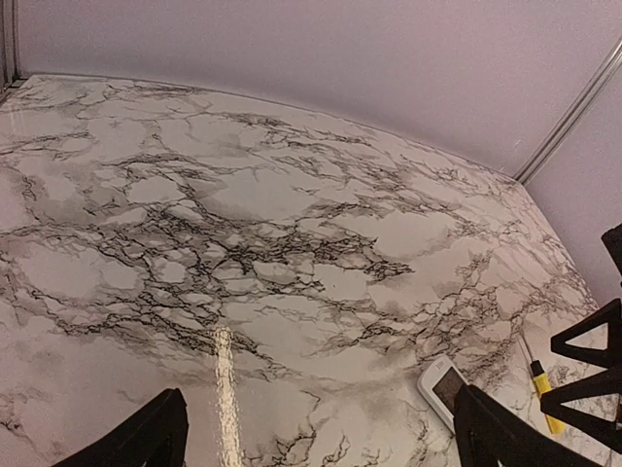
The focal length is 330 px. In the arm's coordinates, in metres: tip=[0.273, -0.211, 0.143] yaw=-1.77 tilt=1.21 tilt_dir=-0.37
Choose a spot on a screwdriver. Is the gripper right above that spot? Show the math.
Screwdriver: pixel (538, 375)
Going straight down, the gripper lands at: (240, 449)
Error right in the picture ≈ 0.341 m
Error up in the picture ≈ 0.071 m
Picture right, in the arm's axes = (cos(yaw), sin(yaw)) = (cos(-1.77), sin(-1.77)) = (-0.198, -0.980)
Picture up, in the arm's axes = (-sin(yaw), cos(yaw)) = (0.980, -0.198)
Move = error right × picture right + error up × picture up = 0.341 × (-0.198, -0.980) + 0.071 × (0.980, -0.198) = (0.002, -0.348) m
Target = tip + move = (0.273, -0.211) + (0.002, -0.348) = (0.275, -0.559) m
Distance to move = √(0.002² + (-0.348)²) = 0.348 m
Lined up (within 0.02 m)? 0.348 ≥ 0.02, so no
